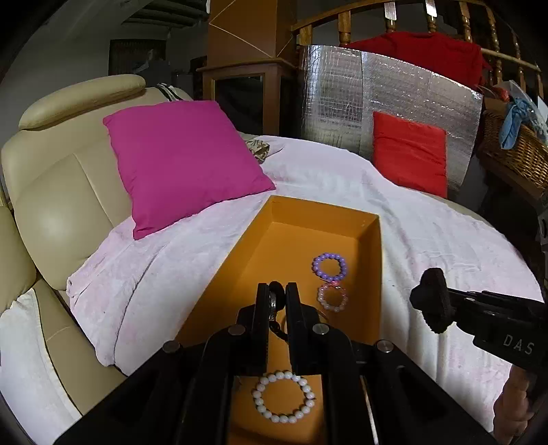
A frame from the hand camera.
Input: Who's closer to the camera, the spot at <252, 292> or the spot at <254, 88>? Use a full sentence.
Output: Comparing the spot at <252, 292> with the spot at <254, 88>, the nearer to the camera is the spot at <252, 292>.
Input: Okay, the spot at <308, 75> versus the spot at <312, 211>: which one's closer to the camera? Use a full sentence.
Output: Of the spot at <308, 75> and the spot at <312, 211>, the one in front from the camera's view is the spot at <312, 211>.
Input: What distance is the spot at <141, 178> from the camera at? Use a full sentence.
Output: The camera's distance to the spot at <141, 178> comes out to 381 millimetres.
